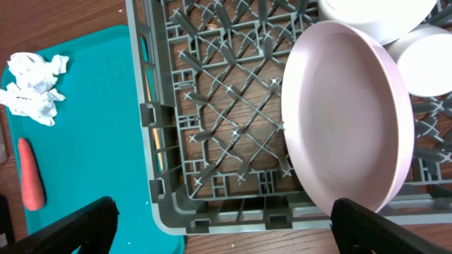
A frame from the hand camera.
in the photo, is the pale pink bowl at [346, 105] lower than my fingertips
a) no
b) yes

a) no

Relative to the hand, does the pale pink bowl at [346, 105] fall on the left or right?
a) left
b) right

b) right

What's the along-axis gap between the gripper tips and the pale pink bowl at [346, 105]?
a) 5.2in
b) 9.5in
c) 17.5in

a) 5.2in

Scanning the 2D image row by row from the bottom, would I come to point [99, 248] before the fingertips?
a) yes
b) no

a) yes

